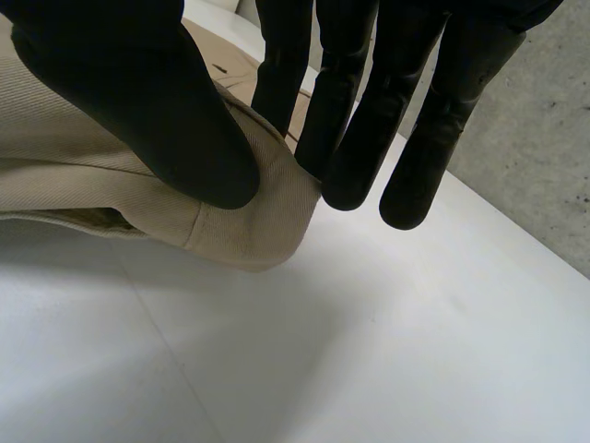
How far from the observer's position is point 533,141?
0.50 metres

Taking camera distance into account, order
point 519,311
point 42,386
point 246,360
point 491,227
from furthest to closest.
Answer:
point 491,227
point 519,311
point 246,360
point 42,386

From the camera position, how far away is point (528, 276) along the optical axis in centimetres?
39.3

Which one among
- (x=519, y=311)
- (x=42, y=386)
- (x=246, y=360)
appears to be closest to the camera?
(x=42, y=386)

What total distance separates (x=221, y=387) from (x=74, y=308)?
69mm

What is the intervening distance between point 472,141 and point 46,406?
59.3 cm

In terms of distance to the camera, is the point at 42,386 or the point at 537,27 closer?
the point at 42,386

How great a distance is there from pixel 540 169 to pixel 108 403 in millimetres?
574

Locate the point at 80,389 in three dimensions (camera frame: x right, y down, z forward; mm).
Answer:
(-75, 61, 128)

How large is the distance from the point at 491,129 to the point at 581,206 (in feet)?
0.51

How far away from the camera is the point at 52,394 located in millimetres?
124

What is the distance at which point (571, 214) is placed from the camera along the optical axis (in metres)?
0.49

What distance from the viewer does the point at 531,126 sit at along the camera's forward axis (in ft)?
1.65

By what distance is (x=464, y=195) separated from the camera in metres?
0.51

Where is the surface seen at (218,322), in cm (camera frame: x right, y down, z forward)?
(-3.4, 4.9, 17.2)

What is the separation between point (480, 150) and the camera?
550 mm

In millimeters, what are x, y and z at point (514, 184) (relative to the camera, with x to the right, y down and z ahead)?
(325, -50, 525)

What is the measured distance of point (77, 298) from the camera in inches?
5.94

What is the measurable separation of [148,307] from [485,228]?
0.42 metres

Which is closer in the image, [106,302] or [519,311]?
[106,302]

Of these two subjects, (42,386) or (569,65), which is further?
(569,65)

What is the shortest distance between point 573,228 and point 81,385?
58.1 centimetres

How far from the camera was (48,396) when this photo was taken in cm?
12.3
